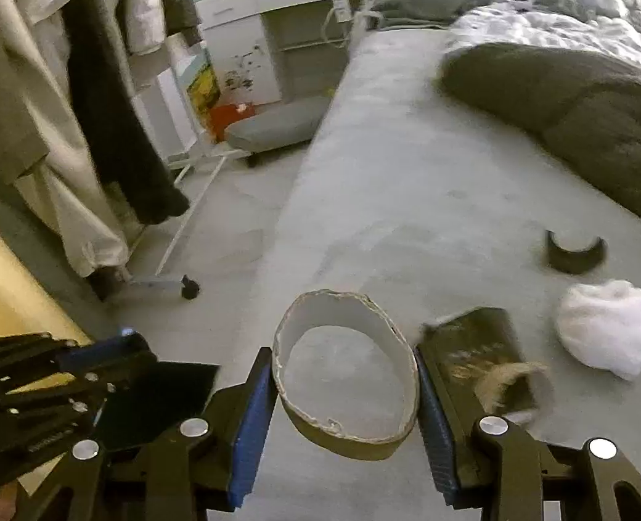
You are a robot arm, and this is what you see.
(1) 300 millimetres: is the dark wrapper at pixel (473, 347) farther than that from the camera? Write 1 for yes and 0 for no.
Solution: 0
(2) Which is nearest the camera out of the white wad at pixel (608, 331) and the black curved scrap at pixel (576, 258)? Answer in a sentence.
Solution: Of the white wad at pixel (608, 331) and the black curved scrap at pixel (576, 258), the lower depth value goes to the white wad.
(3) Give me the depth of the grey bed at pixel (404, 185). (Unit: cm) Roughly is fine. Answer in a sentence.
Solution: Relative to the camera, the grey bed at pixel (404, 185) sits at a depth of 36 centimetres.
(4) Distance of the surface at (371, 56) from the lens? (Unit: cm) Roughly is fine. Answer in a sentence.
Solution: The surface at (371, 56) has a depth from the camera of 75 centimetres.
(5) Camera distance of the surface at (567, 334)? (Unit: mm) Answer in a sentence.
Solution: Relative to the camera, the surface at (567, 334) sits at a depth of 184 millimetres.
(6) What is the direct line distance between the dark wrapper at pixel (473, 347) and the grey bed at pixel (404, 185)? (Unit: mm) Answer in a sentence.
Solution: Taking depth into account, the dark wrapper at pixel (473, 347) and the grey bed at pixel (404, 185) are 202 millimetres apart.
